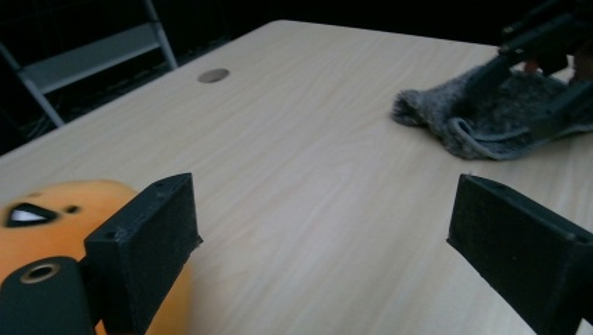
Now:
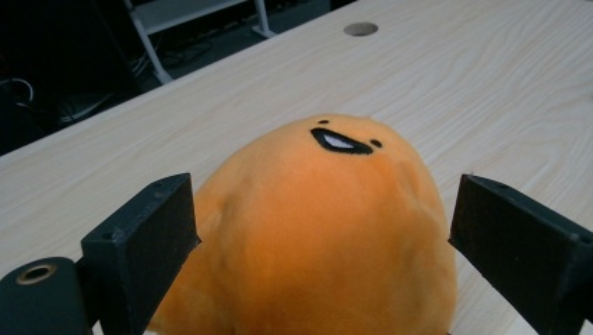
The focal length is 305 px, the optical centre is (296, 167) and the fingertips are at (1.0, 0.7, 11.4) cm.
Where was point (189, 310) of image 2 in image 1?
out of view
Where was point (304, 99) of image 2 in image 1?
[144, 152]
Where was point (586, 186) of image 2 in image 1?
[365, 197]
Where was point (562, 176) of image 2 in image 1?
[349, 191]
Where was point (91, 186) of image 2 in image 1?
out of view
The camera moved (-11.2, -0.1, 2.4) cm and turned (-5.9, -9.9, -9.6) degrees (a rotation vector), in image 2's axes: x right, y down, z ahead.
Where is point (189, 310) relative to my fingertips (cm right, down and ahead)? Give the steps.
Match in image 1: out of view, so can't triangulate
Depth by eye ≈ 10.6 cm
Right of the camera = (x − centre x) × depth / focal length = (189 − 296) × 10.6 / 305 = -3.7 cm
Down from the camera = (y − centre y) × depth / focal length = (310 − 167) × 10.6 / 305 = 5.0 cm
From the fingertips = (right, down, depth) − fingertips = (-3.7, 5.0, 10.6) − (1.0, 0.7, 11.4) = (-4.7, 4.3, -0.8) cm
Would the fingertips close on that exact spot? no
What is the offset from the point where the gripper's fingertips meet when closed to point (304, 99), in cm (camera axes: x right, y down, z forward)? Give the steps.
Match in image 1: (144, 152)
Lens distortion: small
Without the rotation = (144, 152) rotated by (5.9, 9.9, 9.6) degrees = (210, 103)
Disparity in x = 210 − 304 = -94 px
Pixels from centre = 210 − 296 = -86 px
Depth = (focal length × move right − pixels from centre × move ahead) / disparity = (305 × (-11.2) − (-86) × 2.4) / (-94) = (-3416 − (-206.4)) / (-94) = -3209.6 / (-94) = 34.1 cm
Right of the camera = (x − centre x) × depth / focal length = (304 − 296) × 34.1 / 305 = 0.9 cm
Down from the camera = (y − centre y) × depth / focal length = (99 − 167) × 34.1 / 305 = -7.6 cm
From the fingertips = (right, down, depth) − fingertips = (0.9, -7.6, 34.1) − (1.0, 0.7, 11.4) = (-0.1, -8.3, 22.7) cm
Would the fingertips close on that exact spot? no
